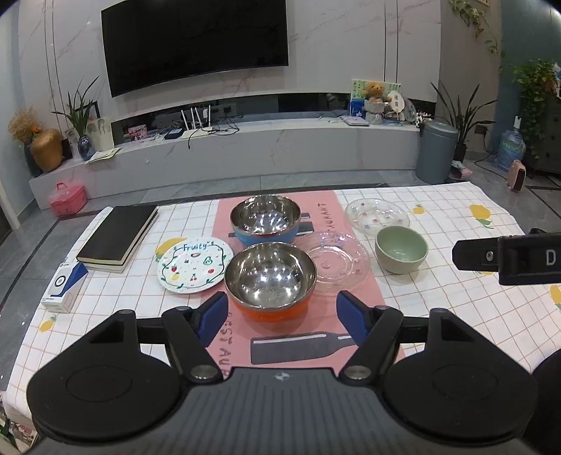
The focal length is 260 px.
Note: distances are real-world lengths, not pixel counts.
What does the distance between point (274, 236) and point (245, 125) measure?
1397 mm

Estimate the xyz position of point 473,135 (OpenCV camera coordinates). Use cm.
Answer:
(177.6, -90.6, 180.6)

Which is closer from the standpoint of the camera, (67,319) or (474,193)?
(67,319)

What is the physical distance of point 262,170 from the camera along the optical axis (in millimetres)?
1651

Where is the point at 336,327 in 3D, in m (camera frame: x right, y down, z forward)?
(0.080, 0.137, 0.361)

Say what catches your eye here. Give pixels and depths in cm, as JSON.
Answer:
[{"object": "checked cloth", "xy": [474, 303], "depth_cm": 36.1}, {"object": "pink runner", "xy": [245, 336], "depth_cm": 35.7}]

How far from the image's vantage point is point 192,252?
496mm

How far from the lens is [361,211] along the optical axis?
23.23 inches

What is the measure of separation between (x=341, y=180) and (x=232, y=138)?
0.724 metres

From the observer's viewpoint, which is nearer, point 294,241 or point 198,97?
point 294,241

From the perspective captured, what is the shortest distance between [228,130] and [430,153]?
4.309 ft

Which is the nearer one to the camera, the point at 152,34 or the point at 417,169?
the point at 152,34

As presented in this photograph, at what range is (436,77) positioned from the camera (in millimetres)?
1486

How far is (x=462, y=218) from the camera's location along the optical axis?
1.832ft

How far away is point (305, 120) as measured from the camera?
165.6 cm

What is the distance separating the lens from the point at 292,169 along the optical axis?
166.7 centimetres

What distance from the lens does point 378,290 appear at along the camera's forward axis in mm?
409

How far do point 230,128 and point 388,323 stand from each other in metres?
1.674
